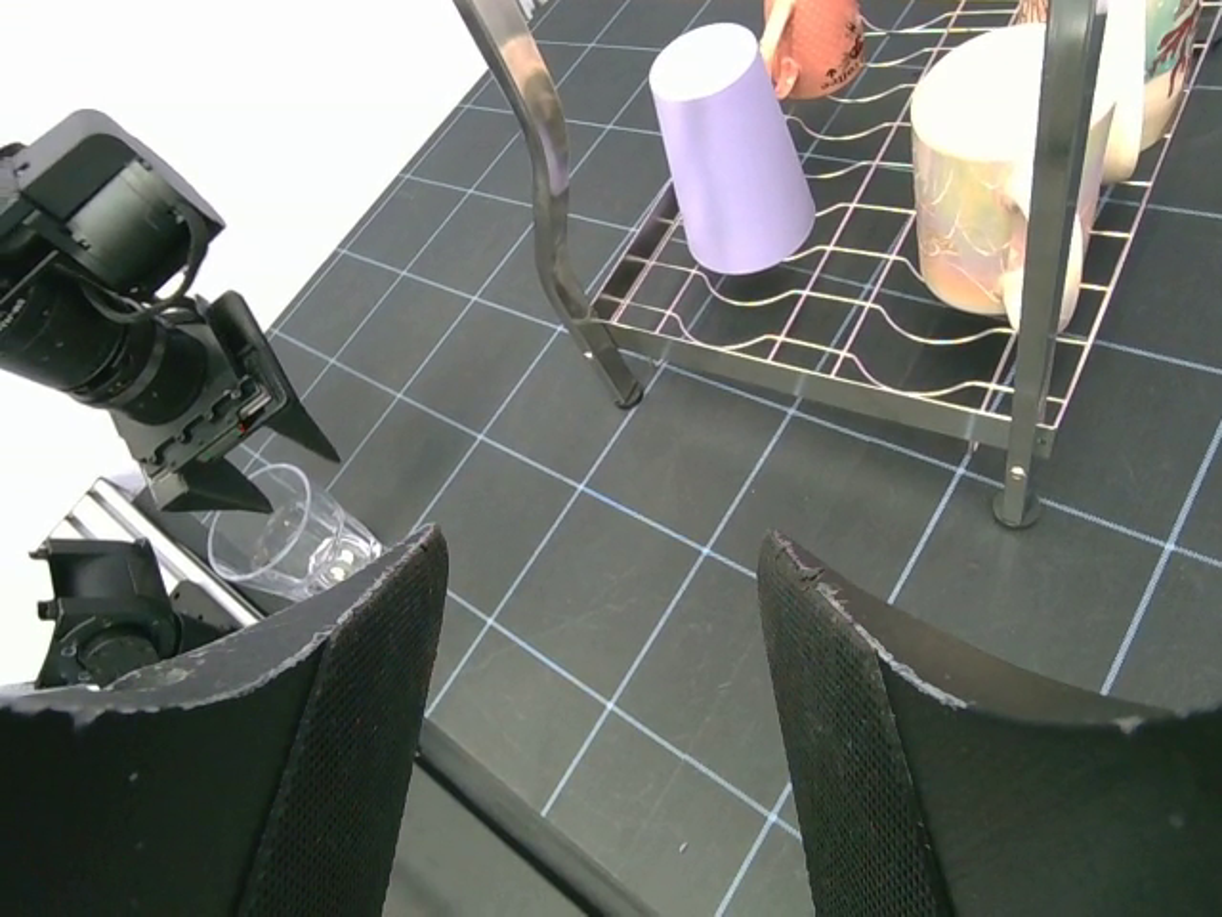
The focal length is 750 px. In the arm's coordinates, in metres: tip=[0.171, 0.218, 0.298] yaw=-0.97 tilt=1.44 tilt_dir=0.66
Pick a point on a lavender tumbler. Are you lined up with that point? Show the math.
Lavender tumbler: at (736, 167)
Where the gripper would land if it went straight down: (821, 772)
Gap right in the picture ≈ 0.014 m (as if seen from straight overhead; perspective puts the point's pixel left of the landing spot)
Gap up in the picture ≈ 0.300 m
Picture right, in the arm's axes = (cos(yaw), sin(yaw)) = (cos(-0.97), sin(-0.97)) = (0.565, -0.825)
Picture up, in the arm's axes = (-sin(yaw), cos(yaw)) = (0.825, 0.565)
Move = gap right × picture right + gap up × picture up = 0.014 × (0.565, -0.825) + 0.300 × (0.825, 0.565) = (0.255, 0.158) m
Goal = tip + move = (0.171, 0.218) + (0.255, 0.158) = (0.426, 0.376) m
Length of the move = √(0.255² + 0.158²) = 0.300 m
Lined up (within 0.02 m)? 0.300 ≥ 0.02, so no
